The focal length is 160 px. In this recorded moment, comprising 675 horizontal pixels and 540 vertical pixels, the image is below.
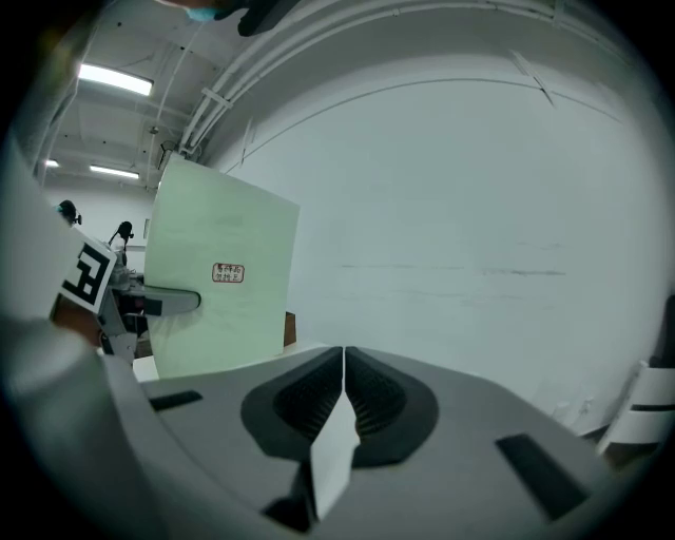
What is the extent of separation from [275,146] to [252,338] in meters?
1.43

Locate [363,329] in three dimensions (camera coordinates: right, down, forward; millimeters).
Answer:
(107, 289, 720)

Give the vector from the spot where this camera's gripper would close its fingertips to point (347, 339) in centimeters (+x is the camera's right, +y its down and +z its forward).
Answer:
(4.1, 30.1, 65.2)

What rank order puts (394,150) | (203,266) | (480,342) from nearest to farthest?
(203,266)
(480,342)
(394,150)

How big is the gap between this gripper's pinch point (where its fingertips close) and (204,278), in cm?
21.5

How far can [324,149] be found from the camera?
0.83 meters

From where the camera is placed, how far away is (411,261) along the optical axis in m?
0.62

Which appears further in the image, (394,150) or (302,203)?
(302,203)

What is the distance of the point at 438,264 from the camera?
1.877 feet

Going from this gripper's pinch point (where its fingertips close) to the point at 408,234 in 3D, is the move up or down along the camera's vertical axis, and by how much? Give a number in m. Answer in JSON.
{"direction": "up", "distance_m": 0.194}

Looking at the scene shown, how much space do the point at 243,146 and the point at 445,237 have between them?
81.25 inches

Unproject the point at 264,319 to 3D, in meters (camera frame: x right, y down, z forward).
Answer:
(-0.149, 0.099, 0.285)

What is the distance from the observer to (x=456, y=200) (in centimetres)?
53.1

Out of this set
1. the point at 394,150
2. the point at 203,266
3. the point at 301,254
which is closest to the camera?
the point at 203,266

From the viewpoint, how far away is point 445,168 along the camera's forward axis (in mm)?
540

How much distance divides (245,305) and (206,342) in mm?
90

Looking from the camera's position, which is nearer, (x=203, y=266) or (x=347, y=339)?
(x=203, y=266)

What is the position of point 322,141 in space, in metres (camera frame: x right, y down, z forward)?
(-0.116, -0.792, 0.838)

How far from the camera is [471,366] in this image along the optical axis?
48.6 cm

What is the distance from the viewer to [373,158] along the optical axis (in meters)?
0.69

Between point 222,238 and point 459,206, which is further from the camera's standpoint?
point 459,206

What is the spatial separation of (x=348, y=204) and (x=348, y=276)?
1.180ft

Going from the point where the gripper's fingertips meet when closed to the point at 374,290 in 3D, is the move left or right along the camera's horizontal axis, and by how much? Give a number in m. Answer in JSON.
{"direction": "right", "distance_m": 0.159}

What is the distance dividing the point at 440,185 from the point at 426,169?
97 millimetres

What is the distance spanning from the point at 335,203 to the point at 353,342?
71.1 centimetres

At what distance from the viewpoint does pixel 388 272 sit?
66.7 cm

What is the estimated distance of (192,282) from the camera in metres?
0.18
